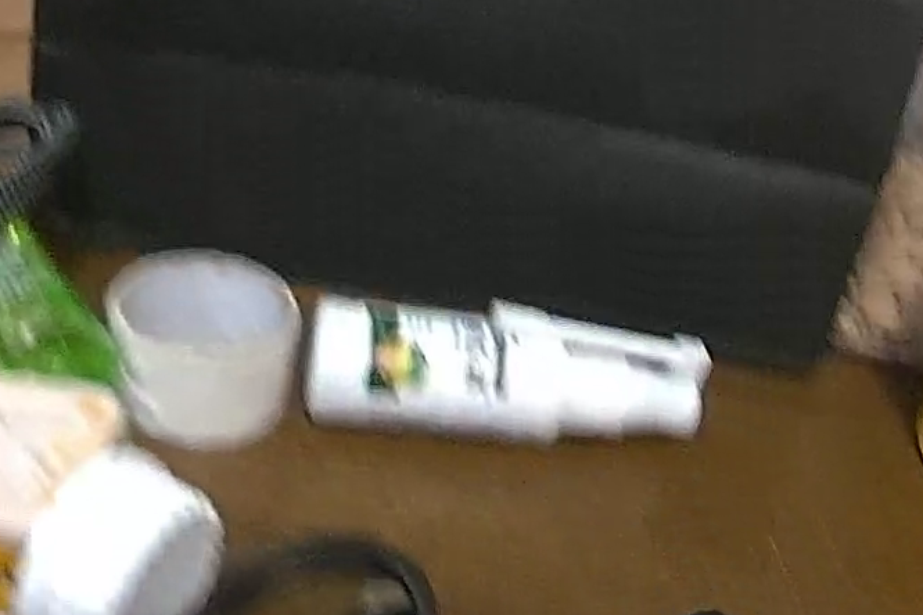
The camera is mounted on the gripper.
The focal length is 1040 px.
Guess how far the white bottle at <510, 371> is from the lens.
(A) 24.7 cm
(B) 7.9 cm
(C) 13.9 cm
A
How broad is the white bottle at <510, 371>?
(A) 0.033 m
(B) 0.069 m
A
